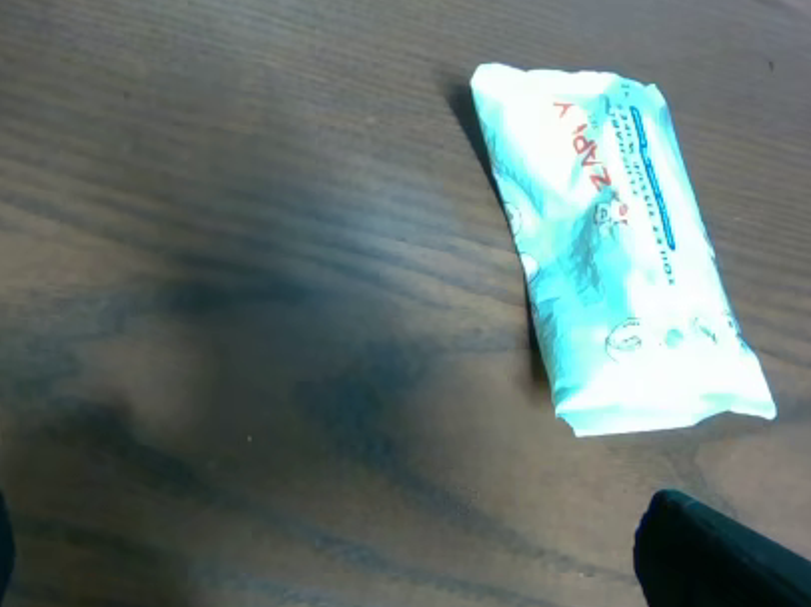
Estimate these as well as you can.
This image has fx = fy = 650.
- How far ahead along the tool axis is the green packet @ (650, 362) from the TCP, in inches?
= 3.3
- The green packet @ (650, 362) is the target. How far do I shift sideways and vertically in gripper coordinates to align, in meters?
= 0.094 to the right, then 0.025 down
